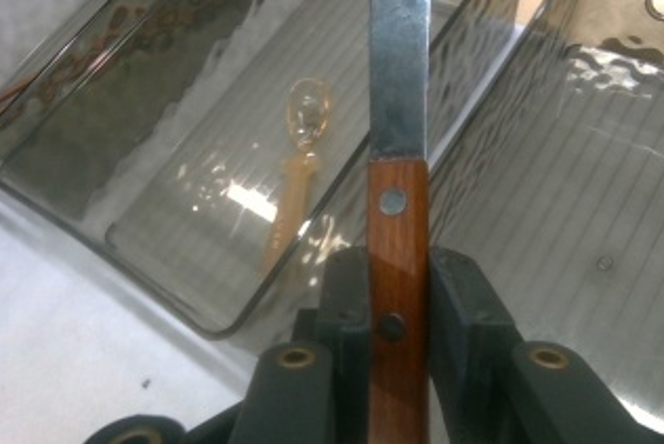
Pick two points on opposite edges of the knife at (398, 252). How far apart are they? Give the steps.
Actual span ≈ 1.1 cm
Endpoints: (368, 252), (427, 252)
Apparent span = 427 − 368 = 59 px
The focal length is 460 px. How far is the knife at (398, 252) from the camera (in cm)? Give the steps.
Depth = focal length × actual span ÷ apparent span = 460 × 1.1 ÷ 59 = 8.6 cm
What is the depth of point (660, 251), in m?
0.223
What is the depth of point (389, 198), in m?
0.084
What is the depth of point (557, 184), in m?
0.245
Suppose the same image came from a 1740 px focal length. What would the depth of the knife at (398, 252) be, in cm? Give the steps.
Depth = focal length × actual span ÷ apparent span = 1740 × 1.1 ÷ 59 = 32.4 cm
